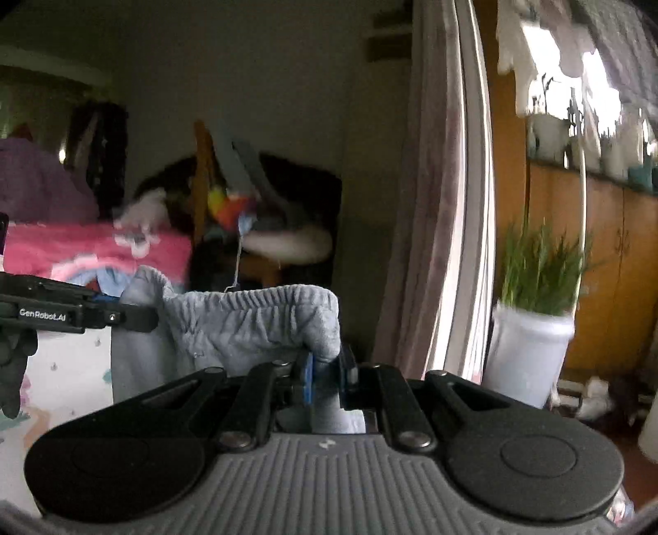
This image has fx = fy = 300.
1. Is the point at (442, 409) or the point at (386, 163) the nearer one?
The point at (442, 409)
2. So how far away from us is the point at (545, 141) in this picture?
~0.892 m
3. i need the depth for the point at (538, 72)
~0.719 m
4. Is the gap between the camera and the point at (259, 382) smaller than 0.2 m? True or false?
True
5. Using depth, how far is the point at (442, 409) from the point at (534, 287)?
~1.187 m
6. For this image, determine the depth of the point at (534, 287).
~0.972 m
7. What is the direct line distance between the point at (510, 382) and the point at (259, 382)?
~1.072 m
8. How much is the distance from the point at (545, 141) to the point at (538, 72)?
~0.291 m
